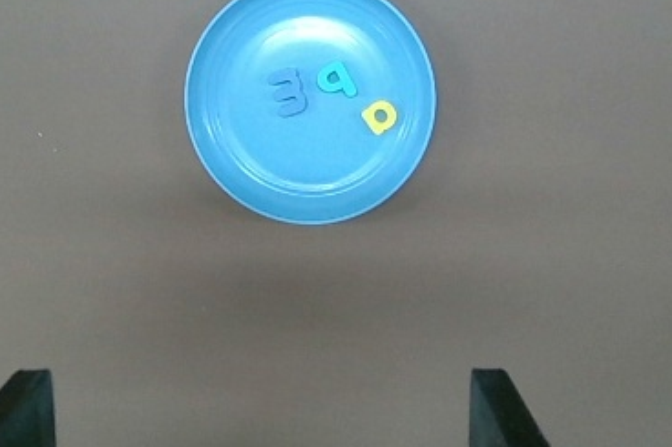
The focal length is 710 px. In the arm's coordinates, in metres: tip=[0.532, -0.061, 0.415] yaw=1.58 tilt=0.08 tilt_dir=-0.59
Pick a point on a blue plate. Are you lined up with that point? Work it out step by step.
Blue plate: pixel (304, 176)
Going straight down, the gripper lands at: (320, 116)
Offset right in the image: about -0.014 m
Offset up in the image: about -0.048 m
Image right, in the arm's axes = (cos(yaw), sin(yaw)) = (cos(1.58), sin(1.58)) = (-0.009, 1.000)
Image up, in the arm's axes = (-sin(yaw), cos(yaw)) = (-1.000, -0.009)
Move = offset right * image right + offset up * image up = -0.014 * (-0.009, 1.000) + (-0.048) * (-1.000, -0.009) = (0.048, -0.014) m
New position = tip + move = (0.532, -0.061) + (0.048, -0.014) = (0.580, -0.075) m
Distance to move = sqrt(0.048^2 + (-0.014)^2) = 0.050 m
Lined up (within 0.02 m)? 0.050 >= 0.02, so no
